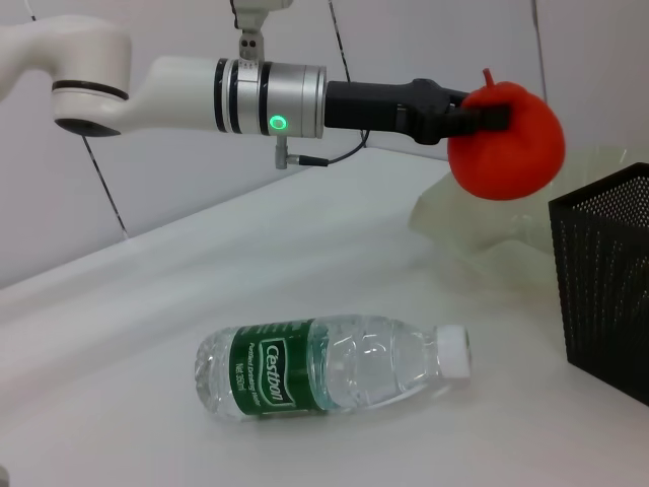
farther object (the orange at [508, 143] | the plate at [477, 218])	the plate
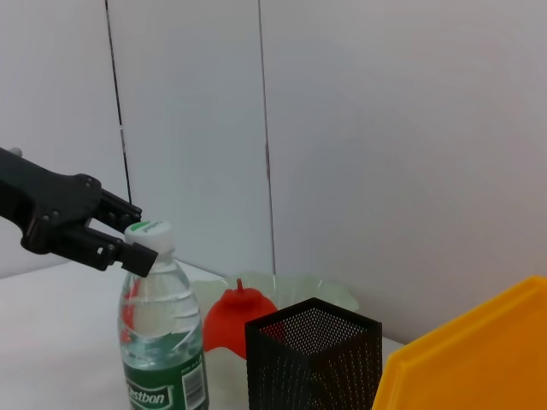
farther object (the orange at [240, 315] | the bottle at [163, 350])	the orange
